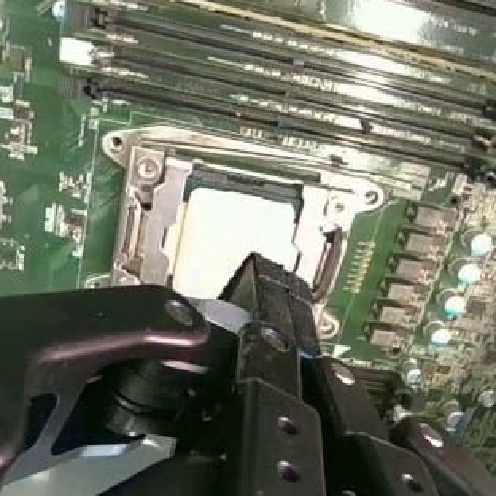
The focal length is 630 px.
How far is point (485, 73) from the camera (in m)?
0.212
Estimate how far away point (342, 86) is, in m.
0.213
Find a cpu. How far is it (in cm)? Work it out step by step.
Location: (231, 236)
Edges: (178, 239), (292, 255)
Apparent size = √((292 - 178)² + (255 - 239)²) = 115 px
Real size ≈ 4.2 cm
Depth = focal length × real size / apparent size = 630 × 4.2 / 115 = 23.0 cm
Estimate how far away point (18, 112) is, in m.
0.212
